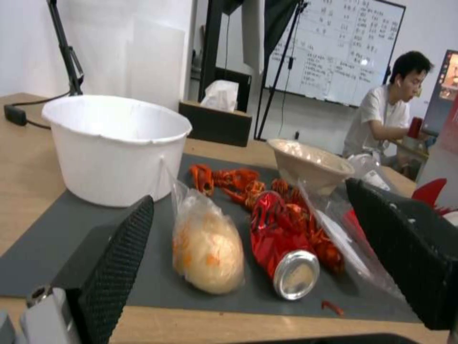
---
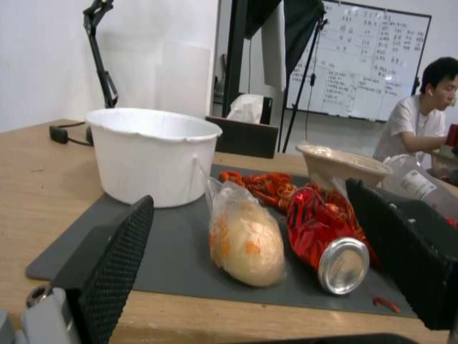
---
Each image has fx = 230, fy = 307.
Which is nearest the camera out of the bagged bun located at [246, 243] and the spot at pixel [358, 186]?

spot at pixel [358, 186]

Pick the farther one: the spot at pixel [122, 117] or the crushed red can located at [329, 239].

spot at pixel [122, 117]

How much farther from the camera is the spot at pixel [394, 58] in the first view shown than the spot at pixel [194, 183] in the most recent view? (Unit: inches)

82.1

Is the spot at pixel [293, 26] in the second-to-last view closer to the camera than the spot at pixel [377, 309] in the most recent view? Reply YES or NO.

NO.

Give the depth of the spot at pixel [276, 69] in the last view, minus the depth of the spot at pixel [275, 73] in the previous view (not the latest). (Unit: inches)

-41.6

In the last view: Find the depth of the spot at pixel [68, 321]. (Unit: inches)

2.5

